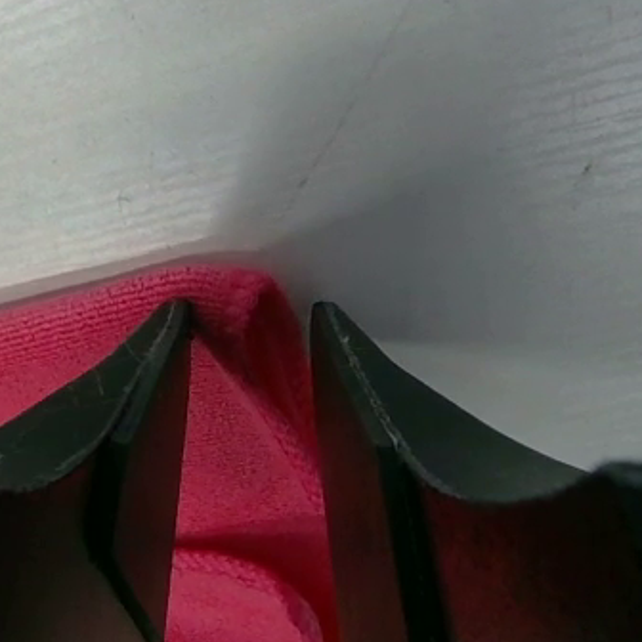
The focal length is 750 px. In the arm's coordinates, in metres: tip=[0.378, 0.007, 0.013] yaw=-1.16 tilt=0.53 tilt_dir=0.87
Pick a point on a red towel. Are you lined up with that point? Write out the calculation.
Red towel: at (251, 604)
Spot straight below the gripper: (249, 320)
Offset right in the picture ≈ 0.002 m
Offset up in the picture ≈ -0.074 m
Picture right, in the arm's axes = (cos(yaw), sin(yaw)) = (cos(-1.16), sin(-1.16)) = (0.399, -0.917)
Picture up, in the arm's axes = (-sin(yaw), cos(yaw)) = (0.917, 0.399)
Move = offset right · picture right + offset up · picture up = 0.002 · (0.399, -0.917) + (-0.074) · (0.917, 0.399) = (-0.067, -0.031) m
Target = tip + move = (0.378, 0.007) + (-0.067, -0.031) = (0.311, -0.024) m
Length of the move = √((-0.067)² + (-0.031)²) = 0.074 m
Lined up (within 0.02 m)? 0.074 ≥ 0.02, so no
